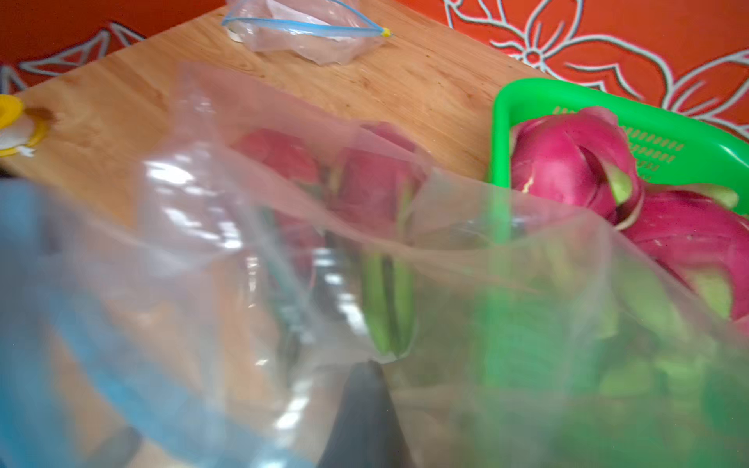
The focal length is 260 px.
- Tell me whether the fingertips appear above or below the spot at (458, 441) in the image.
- Above
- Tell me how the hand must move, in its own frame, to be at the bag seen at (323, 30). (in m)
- Left 0.062 m; up 0.154 m; forward 0.370 m
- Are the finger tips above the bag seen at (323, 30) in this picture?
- No
